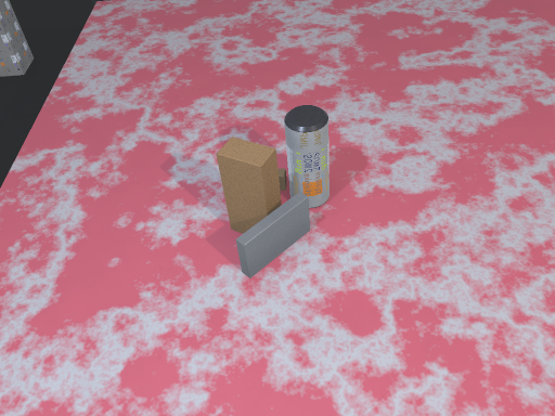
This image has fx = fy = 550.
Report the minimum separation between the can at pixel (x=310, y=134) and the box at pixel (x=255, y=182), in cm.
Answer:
4
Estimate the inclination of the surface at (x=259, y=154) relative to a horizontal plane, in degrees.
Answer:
0
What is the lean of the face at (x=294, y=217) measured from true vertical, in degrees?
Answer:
0
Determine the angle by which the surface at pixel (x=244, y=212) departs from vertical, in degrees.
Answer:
0
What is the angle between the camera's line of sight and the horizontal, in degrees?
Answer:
45
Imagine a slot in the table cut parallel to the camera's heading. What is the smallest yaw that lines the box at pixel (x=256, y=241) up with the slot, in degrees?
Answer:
50
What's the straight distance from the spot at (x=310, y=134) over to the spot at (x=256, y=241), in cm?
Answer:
14
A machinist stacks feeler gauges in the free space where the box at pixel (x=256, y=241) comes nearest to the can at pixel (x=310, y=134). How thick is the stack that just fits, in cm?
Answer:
3
